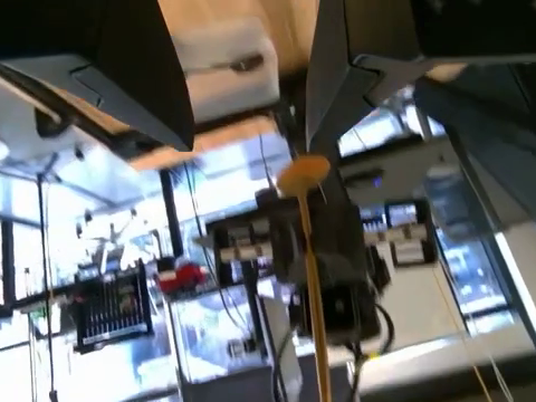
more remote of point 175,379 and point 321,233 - Point 175,379.
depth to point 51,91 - 0.5 m.
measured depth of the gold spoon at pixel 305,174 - 0.3 m.
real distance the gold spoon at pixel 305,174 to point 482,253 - 3.7 m.
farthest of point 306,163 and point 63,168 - Point 63,168.
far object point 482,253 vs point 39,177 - Point 482,253.
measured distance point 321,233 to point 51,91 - 0.5 m.
